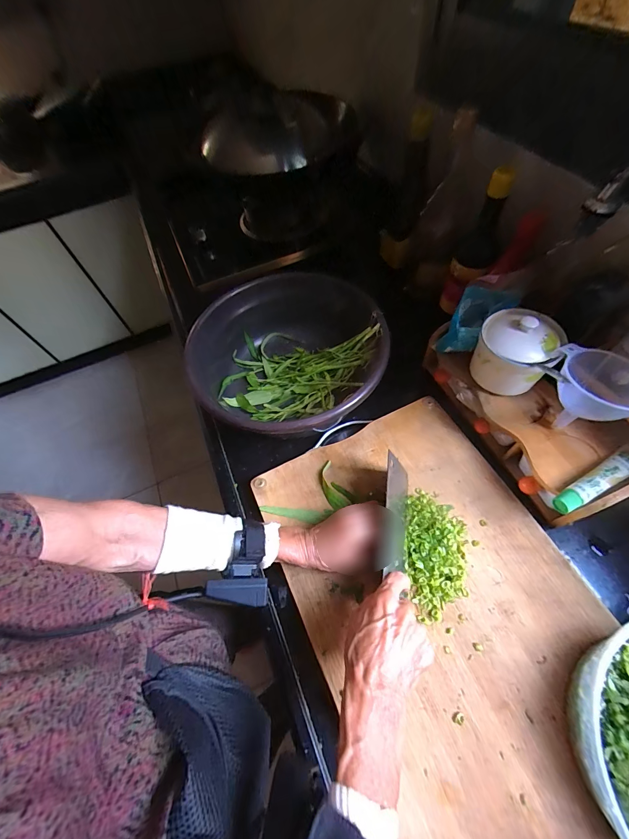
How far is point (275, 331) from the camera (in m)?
0.49
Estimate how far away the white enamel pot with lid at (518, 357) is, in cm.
45.5
